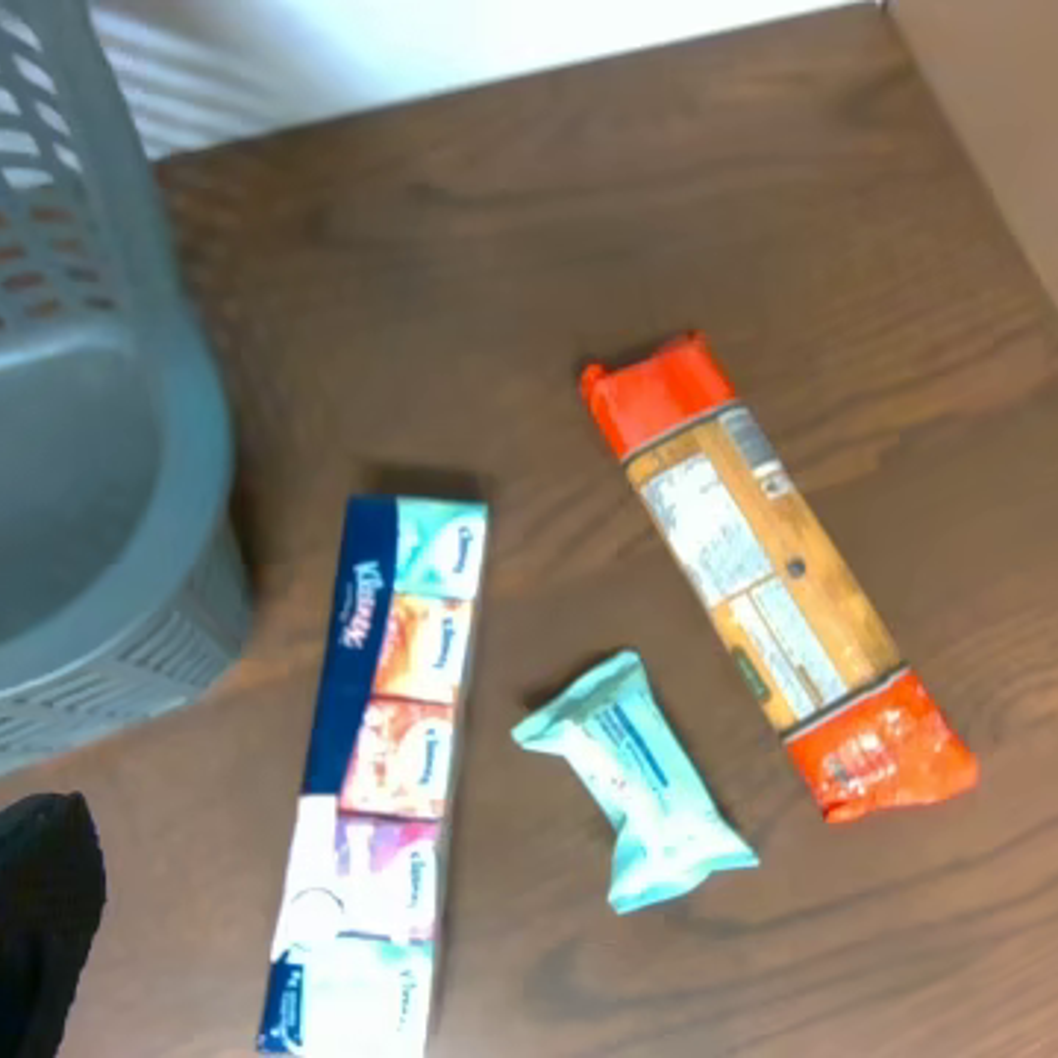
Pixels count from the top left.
the orange packet near x=874, y=747 width, estimated ... 8.4 cm
the orange packet near x=874, y=747 major axis length ... 29.3 cm
the colourful tissue pack near x=360, y=912 camera range ... 43.5 cm
